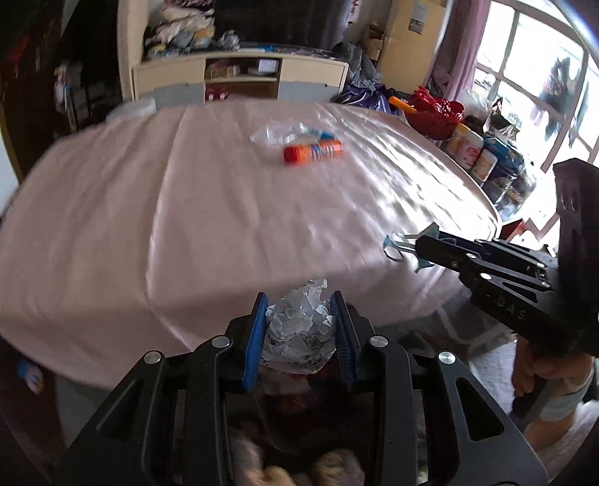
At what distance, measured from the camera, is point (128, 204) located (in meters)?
0.23

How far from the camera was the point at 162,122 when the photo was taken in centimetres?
38.0

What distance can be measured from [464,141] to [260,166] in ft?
1.81

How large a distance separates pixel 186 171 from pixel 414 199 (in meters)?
0.34

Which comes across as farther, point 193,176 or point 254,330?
point 193,176

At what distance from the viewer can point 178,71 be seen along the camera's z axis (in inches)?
39.62

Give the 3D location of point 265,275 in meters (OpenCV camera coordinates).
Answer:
(-0.031, 0.031, 0.203)

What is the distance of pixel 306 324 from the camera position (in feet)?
0.33

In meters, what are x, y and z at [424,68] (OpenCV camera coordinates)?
(1.058, -1.462, 1.334)

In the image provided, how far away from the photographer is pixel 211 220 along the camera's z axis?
0.760 ft

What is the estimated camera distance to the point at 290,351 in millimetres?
100

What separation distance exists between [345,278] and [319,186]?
5.24 inches

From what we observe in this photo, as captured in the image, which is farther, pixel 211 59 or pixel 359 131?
pixel 211 59

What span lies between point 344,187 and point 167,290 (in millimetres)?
250

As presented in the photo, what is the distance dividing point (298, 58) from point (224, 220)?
1.52 meters

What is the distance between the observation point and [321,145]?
0.34 meters

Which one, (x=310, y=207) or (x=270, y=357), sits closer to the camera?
(x=270, y=357)

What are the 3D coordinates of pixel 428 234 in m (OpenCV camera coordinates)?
(0.102, -0.005, 0.164)

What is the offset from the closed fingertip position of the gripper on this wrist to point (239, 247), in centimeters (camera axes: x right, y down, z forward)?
(-5.8, -2.8, 8.6)

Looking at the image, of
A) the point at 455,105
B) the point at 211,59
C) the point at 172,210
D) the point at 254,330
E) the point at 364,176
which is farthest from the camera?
the point at 211,59

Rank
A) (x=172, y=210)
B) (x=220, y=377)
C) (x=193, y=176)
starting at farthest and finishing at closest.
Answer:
1. (x=193, y=176)
2. (x=172, y=210)
3. (x=220, y=377)

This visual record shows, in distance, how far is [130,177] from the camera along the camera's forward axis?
0.26 meters

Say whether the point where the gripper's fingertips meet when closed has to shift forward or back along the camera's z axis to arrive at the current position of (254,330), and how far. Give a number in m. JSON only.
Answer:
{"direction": "back", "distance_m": 0.044}

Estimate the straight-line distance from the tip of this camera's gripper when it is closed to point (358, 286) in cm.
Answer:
12.1

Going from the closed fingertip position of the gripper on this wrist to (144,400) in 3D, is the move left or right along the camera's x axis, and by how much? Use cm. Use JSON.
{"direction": "left", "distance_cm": 4.5}

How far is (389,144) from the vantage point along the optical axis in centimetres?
45.3

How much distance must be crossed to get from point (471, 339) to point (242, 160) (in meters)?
0.81
